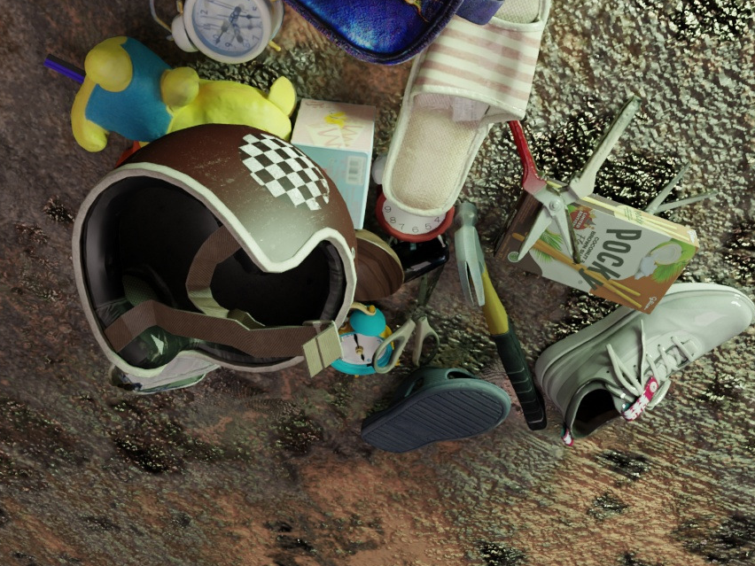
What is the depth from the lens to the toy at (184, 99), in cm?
77.7
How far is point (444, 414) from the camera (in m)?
0.995
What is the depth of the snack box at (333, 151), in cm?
81.5
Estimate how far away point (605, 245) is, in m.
0.863
